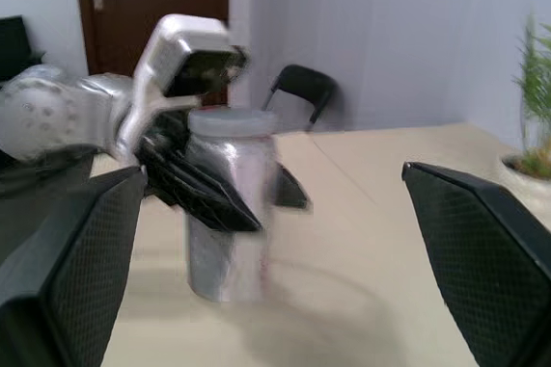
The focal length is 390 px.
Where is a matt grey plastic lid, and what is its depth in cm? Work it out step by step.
Pixel: (216, 121)
Edge pixels: (189, 121), (275, 124)
Size in the image = √((275 - 189)² + (124 - 121)²) = 86 px
Actual size ≈ 4.9 cm
Distance = focal length · actual size / size in the image = 390 · 4.9 / 86 = 22.2 cm
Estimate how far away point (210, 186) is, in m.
0.198
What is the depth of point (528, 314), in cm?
6.0
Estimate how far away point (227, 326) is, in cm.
33.5
